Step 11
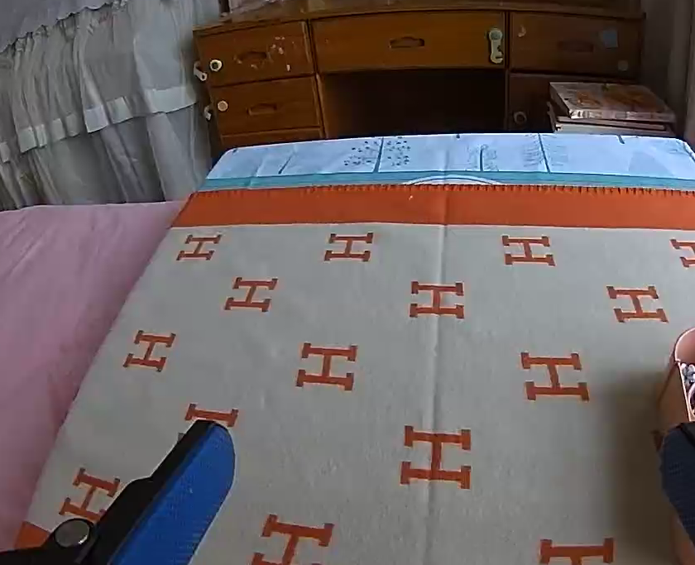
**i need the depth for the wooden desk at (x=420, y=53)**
I'd say 118.0 centimetres.

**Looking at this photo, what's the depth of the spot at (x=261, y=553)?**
Somewhere near 29.0 centimetres.

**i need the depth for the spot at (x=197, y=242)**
Roughly 56.1 centimetres from the viewpoint.

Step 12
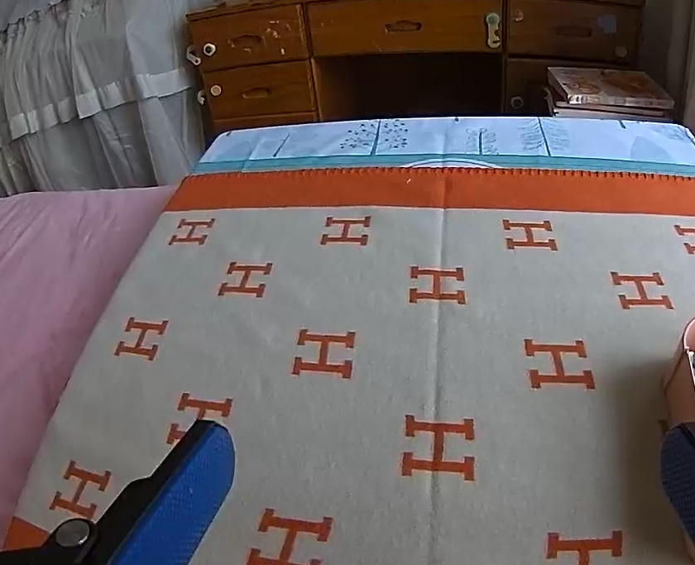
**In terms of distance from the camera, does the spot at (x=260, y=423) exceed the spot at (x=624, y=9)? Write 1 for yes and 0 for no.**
0

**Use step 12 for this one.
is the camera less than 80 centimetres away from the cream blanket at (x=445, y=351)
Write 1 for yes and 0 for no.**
1

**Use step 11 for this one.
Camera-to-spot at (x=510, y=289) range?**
About 42.4 centimetres.

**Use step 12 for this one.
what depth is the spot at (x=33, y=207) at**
I'd say 94.6 centimetres.

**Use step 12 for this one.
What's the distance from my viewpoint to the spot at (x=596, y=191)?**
Somewhere near 48.0 centimetres.

